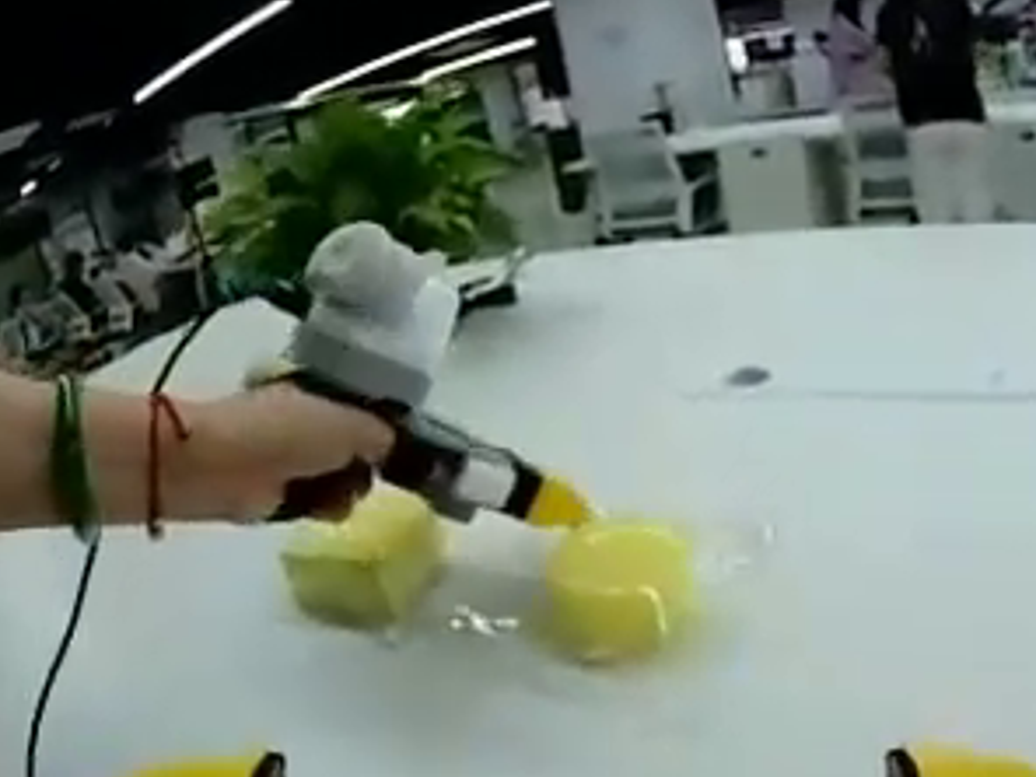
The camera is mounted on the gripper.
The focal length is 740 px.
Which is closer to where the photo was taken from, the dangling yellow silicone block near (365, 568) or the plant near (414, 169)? the dangling yellow silicone block
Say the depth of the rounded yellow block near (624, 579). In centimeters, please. 34.7 cm
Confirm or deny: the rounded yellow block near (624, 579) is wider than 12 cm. no
